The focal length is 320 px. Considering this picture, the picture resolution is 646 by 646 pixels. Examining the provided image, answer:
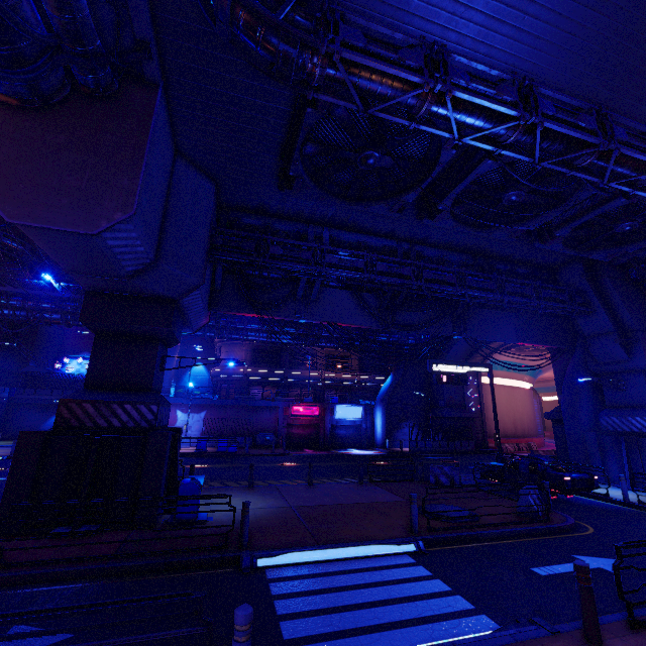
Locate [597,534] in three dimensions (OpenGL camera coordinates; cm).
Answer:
(899, -694, -1059)

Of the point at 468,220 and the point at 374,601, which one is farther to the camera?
the point at 468,220

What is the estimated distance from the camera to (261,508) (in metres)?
11.9

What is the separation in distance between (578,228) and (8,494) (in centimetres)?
2354

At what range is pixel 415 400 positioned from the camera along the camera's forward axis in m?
38.5

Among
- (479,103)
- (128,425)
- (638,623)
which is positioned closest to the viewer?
(638,623)

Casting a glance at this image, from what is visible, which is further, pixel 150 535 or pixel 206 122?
pixel 206 122

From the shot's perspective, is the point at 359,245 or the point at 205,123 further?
the point at 359,245

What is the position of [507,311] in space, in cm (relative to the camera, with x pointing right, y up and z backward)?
(1276, 80, -2238)

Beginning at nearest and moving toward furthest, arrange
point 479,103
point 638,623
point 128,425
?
point 638,623 < point 479,103 < point 128,425

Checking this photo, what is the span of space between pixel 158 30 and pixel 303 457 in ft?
89.1

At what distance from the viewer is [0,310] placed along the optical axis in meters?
26.4

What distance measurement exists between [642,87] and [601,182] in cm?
301

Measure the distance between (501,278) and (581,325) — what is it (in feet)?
24.0

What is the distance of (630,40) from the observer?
8.21 m

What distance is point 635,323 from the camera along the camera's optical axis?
1792 cm

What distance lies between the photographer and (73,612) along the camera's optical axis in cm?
351

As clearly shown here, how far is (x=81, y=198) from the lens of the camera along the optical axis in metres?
7.82

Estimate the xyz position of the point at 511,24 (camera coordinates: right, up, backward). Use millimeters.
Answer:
(4626, 7330, -7938)

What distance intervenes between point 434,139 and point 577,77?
13.0 ft

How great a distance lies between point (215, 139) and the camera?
11508 mm

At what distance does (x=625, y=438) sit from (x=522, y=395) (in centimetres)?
2744

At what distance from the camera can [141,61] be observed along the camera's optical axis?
8602 millimetres
